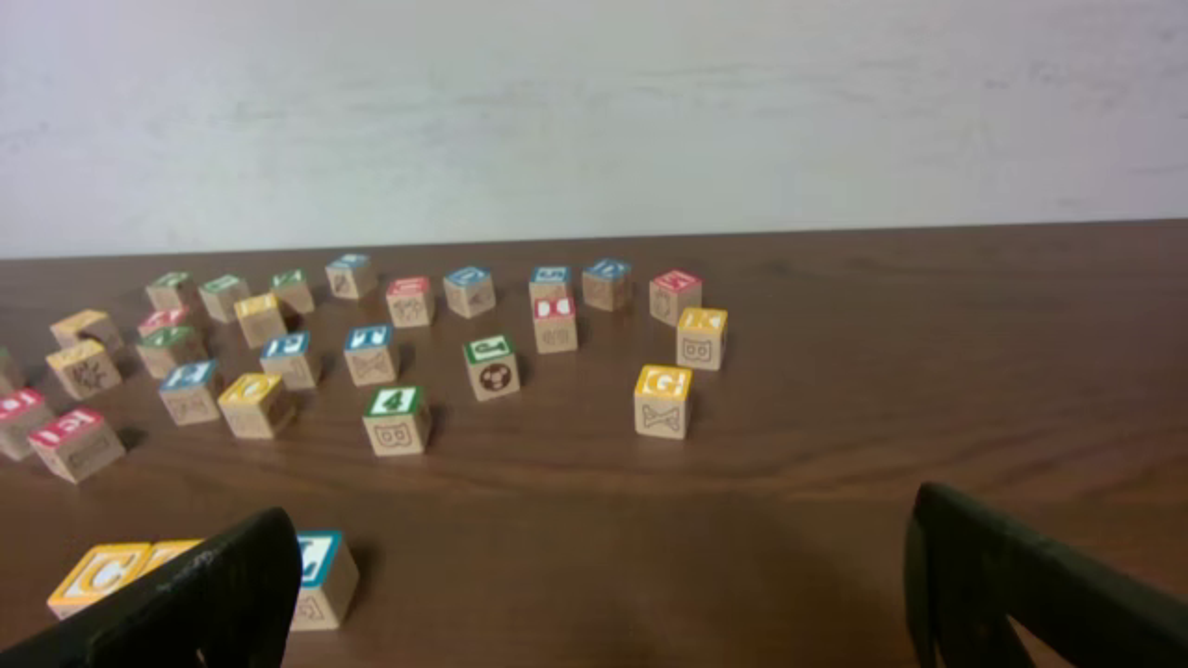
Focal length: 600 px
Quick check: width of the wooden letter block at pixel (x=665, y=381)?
I'd put it at 3.0 cm.
